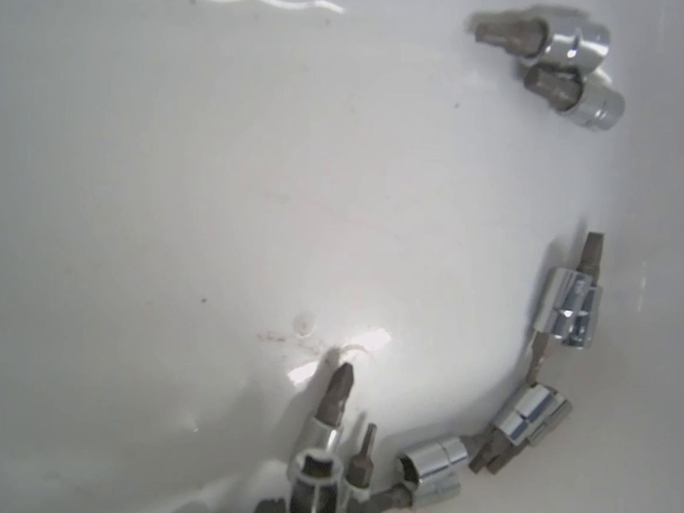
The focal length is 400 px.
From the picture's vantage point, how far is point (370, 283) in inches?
4.22

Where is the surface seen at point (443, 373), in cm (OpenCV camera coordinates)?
(3.2, 3.5, 12.9)

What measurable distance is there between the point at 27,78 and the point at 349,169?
0.07 meters

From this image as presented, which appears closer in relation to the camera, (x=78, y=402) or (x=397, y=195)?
(x=78, y=402)

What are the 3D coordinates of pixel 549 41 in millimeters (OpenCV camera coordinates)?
(54, -53, 115)

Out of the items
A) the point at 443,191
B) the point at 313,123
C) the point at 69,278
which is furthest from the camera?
the point at 443,191

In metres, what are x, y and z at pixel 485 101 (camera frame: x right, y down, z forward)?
(0.037, -0.038, 0.112)

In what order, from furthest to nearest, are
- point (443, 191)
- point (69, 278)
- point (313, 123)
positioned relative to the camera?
1. point (443, 191)
2. point (313, 123)
3. point (69, 278)

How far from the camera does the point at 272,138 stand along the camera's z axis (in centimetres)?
8.6

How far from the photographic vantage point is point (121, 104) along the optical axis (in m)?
0.07

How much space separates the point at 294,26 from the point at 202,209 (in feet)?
0.13

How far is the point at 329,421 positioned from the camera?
10.2 centimetres

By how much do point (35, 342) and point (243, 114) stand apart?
5.8cm

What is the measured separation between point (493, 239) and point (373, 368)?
5.2cm

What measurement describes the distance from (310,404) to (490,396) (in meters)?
0.07

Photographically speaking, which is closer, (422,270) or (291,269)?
(291,269)

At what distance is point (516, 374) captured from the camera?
0.15 metres

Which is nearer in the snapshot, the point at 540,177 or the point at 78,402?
the point at 78,402

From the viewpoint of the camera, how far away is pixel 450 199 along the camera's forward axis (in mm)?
114

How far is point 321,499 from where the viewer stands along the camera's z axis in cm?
8.7

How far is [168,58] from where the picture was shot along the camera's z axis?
0.242ft

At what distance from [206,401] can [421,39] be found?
9.3cm

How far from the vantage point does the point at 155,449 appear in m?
0.08
